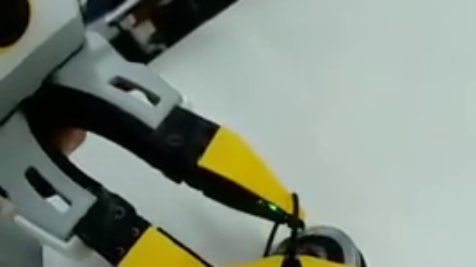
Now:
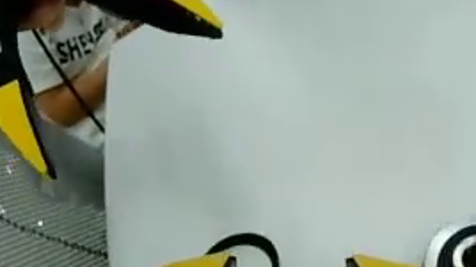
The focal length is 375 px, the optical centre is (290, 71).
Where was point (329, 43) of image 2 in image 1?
[215, 111]
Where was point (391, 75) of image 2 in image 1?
[261, 128]
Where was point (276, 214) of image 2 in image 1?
hidden
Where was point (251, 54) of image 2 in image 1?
hidden
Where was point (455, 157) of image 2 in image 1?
[307, 186]
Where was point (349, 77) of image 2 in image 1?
hidden
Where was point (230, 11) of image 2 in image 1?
hidden
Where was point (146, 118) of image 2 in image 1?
hidden
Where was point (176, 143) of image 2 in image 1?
hidden
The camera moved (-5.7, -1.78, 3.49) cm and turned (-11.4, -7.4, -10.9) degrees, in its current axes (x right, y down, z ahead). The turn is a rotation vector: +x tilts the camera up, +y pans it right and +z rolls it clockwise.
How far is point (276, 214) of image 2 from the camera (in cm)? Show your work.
Same point in image 1: hidden, so can't triangulate
Depth ≈ 18.8 cm
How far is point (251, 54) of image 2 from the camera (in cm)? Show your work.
Same point in image 1: hidden, so can't triangulate
Depth ≈ 34.1 cm
